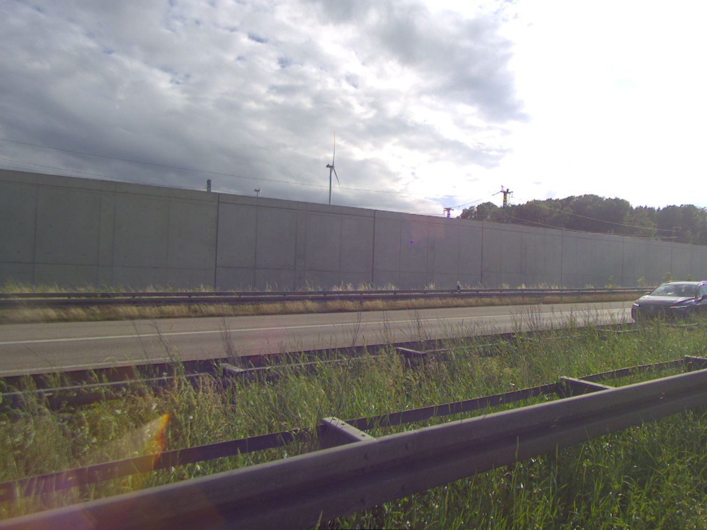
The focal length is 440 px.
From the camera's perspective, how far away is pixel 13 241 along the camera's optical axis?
19552 millimetres

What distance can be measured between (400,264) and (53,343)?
2263cm

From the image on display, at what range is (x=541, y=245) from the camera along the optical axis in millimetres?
37358

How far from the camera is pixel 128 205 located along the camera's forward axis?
857 inches

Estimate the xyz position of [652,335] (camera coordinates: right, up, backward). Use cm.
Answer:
(378, -86, -535)

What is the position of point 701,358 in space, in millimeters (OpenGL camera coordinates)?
(3452, -893, -4182)

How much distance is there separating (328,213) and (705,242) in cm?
5280

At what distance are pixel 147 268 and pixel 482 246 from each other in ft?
77.4

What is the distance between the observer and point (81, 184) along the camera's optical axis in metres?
20.8

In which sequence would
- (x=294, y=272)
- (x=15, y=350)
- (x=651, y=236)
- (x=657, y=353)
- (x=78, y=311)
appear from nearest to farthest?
(x=657, y=353) < (x=15, y=350) < (x=78, y=311) < (x=294, y=272) < (x=651, y=236)

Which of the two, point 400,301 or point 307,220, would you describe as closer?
point 400,301

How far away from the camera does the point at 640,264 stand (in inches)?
1791

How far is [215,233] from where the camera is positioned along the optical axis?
23.8 metres

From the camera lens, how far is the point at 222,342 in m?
9.61

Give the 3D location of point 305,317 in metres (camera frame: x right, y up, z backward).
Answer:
(-1.70, -1.79, -15.39)

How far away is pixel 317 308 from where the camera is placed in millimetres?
19632

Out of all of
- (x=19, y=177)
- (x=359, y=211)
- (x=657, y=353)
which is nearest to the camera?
(x=657, y=353)

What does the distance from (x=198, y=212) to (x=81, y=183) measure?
17.2 ft

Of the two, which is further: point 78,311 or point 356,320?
point 78,311

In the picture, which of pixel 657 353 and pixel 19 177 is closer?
pixel 657 353

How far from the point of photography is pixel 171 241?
22.7 meters

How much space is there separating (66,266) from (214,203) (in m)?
7.29

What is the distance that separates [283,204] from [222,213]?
353 centimetres
